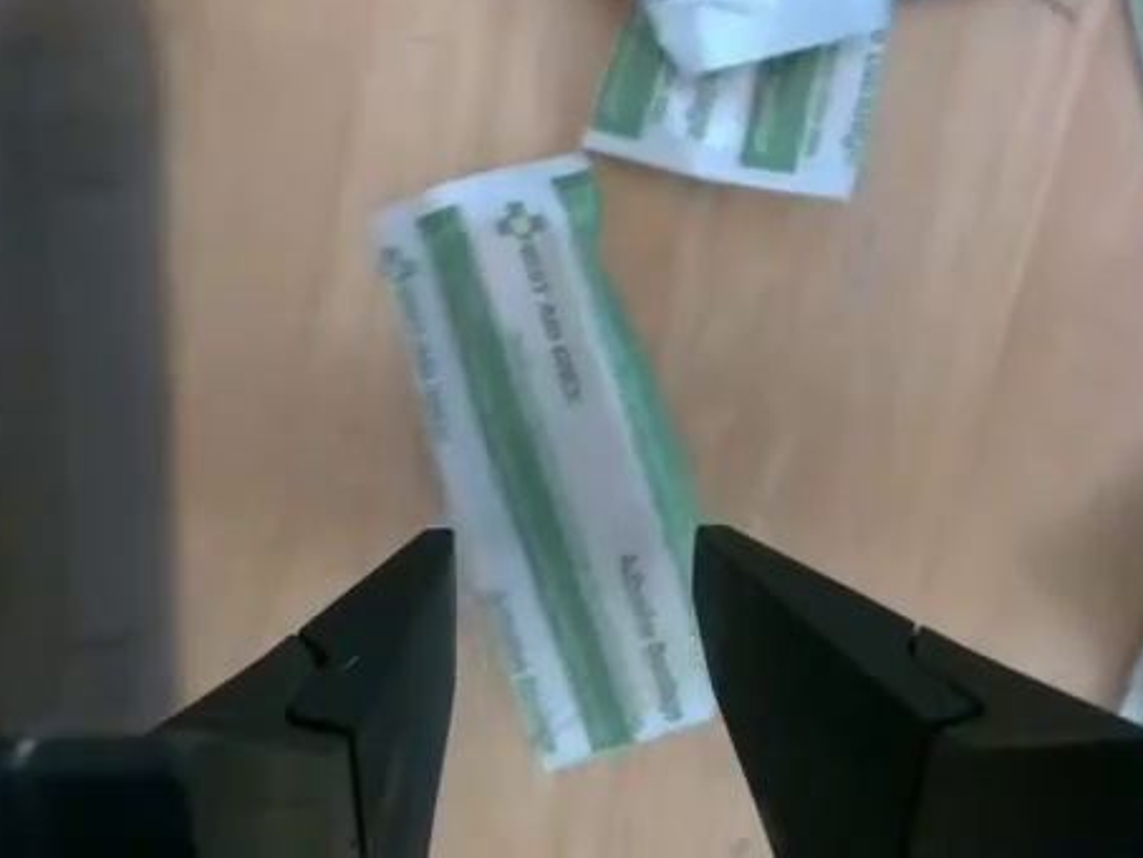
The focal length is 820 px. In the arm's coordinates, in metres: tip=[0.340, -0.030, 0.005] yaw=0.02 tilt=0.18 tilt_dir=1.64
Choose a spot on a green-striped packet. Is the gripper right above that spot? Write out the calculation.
Green-striped packet: at (758, 127)
Where the gripper would land: (564, 535)
Gap right in the image ≈ 0.023 m
Gap up in the image ≈ 0.055 m
Image right, in the arm's axes = (cos(yaw), sin(yaw)) = (cos(0.02), sin(0.02)) = (1.000, 0.020)
Image up, in the arm's axes = (-sin(yaw), cos(yaw)) = (-0.020, 1.000)
Move = gap right × image right + gap up × image up = 0.023 × (1.000, 0.020) + 0.055 × (-0.020, 1.000) = (0.022, 0.055) m
Goal = tip + move = (0.340, -0.030) + (0.022, 0.055) = (0.362, 0.025) m
Distance to move = √(0.022² + 0.055²) = 0.059 m
Lined up (within 0.02 m)? 0.059 ≥ 0.02, so no
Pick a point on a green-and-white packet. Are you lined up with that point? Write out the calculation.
Green-and-white packet: at (574, 516)
Where the gripper would land: (564, 535)
Gap right in the image ≈ 0.001 m
Gap up in the image ≈ 0.003 m
Image right, in the arm's axes = (cos(yaw), sin(yaw)) = (cos(0.02), sin(0.02)) = (1.000, 0.020)
Image up, in the arm's axes = (-sin(yaw), cos(yaw)) = (-0.020, 1.000)
Move = gap right × image right + gap up × image up = 0.001 × (1.000, 0.020) + 0.003 × (-0.020, 1.000) = (0.001, 0.003) m
Goal = tip + move = (0.340, -0.030) + (0.001, 0.003) = (0.341, -0.027) m
Distance to move = √(0.001² + 0.003²) = 0.003 m
Lined up (within 0.02 m)? 0.003 < 0.02, so yes
